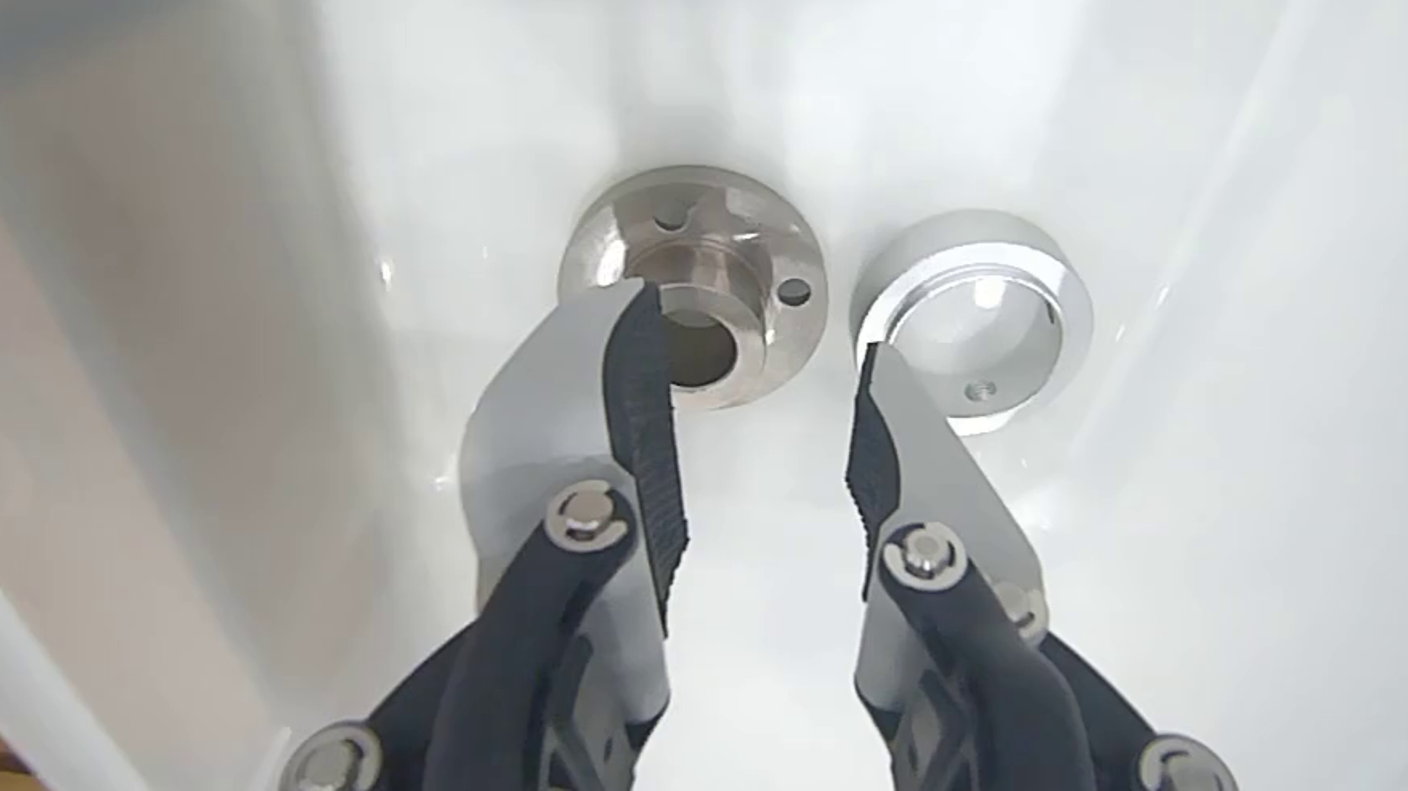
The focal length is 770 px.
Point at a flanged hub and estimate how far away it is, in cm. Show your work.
Location: (761, 271)
Edge pixels: (606, 192), (807, 362)
Apparent size = sqrt((807 - 606)^2 + (362 - 192)^2) = 263 px
Real size ≈ 5.3 cm
Depth = focal length * real size / apparent size = 770 * 5.3 / 263 = 15.5 cm
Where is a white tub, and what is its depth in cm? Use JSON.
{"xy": [79, 149], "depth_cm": 9.2}
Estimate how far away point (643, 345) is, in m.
0.120
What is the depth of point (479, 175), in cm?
14.8
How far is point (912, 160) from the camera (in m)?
0.149
